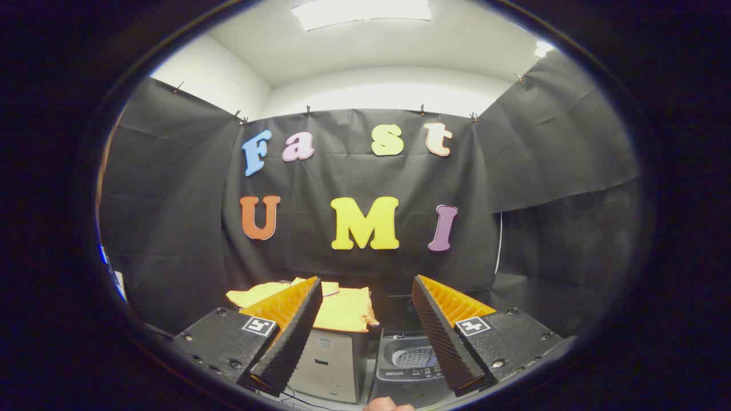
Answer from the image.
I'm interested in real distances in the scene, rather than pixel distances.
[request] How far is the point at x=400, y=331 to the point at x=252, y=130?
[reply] 1.724 metres
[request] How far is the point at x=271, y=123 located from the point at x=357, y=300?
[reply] 1.422 metres
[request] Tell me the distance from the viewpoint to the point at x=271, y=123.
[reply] 1.103 metres
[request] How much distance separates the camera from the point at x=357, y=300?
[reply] 0.497 metres
